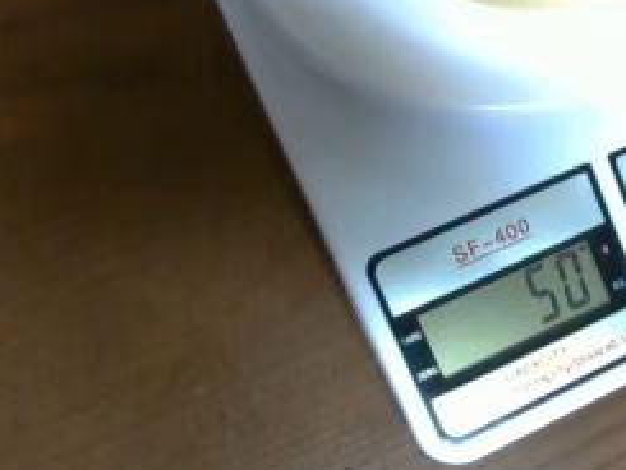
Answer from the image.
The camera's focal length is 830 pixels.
From the viewpoint of this photo, the point at (169, 192) is 24.4 centimeters away.
The range from the camera to the point at (435, 80) is 21.3 centimeters.
As the crow flies, the point at (435, 80) to the point at (415, 318) is 6.1 centimeters.
The scene depth at the point at (489, 256) is 21.8 centimeters.
The point at (203, 116) sits 24.7 centimeters from the camera.
The point at (433, 259) sits 21.8 centimeters from the camera.
The point at (415, 318) sits 21.8 centimeters from the camera.
